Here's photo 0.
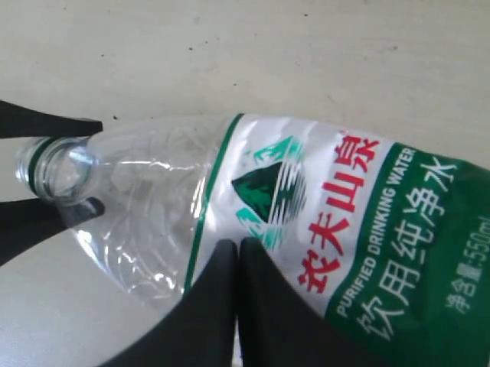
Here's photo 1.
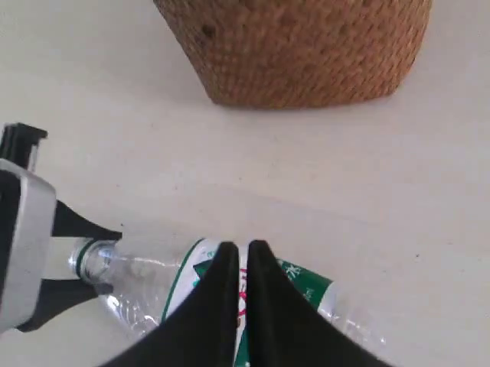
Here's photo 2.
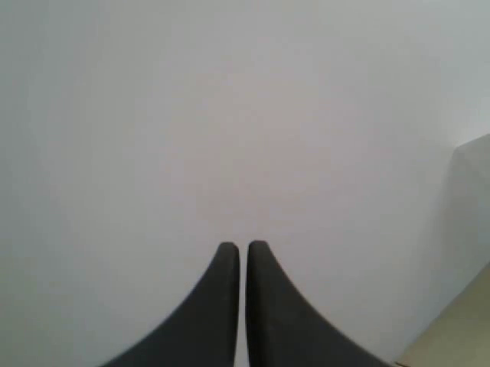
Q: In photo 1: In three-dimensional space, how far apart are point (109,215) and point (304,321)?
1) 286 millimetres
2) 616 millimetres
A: 1
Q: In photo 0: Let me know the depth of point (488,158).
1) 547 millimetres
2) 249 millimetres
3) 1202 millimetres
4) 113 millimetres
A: 4
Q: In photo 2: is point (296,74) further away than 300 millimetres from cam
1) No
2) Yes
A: 2
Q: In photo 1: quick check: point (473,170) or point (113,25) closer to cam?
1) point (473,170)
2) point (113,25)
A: 1
